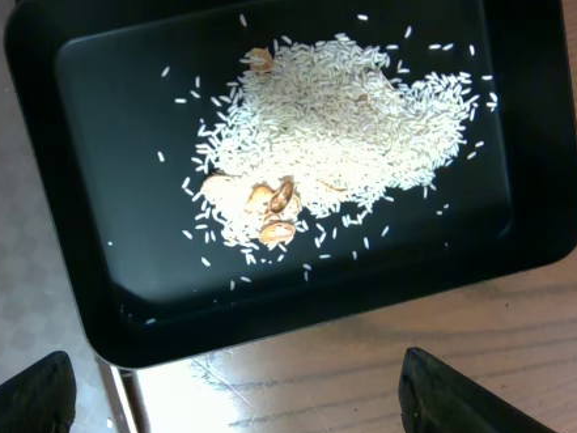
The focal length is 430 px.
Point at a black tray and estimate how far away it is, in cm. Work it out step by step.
Pixel: (104, 117)
Edges: (45, 188), (573, 123)
Size in the image = sqrt((573 - 45)**2 + (188 - 123)**2) = 532 px
Actual size ~ 28.0 cm
Distance = focal length * actual size / size in the image = 430 * 28.0 / 532 = 22.6 cm
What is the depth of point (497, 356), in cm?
27.7
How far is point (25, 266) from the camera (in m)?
0.243
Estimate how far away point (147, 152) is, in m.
0.241
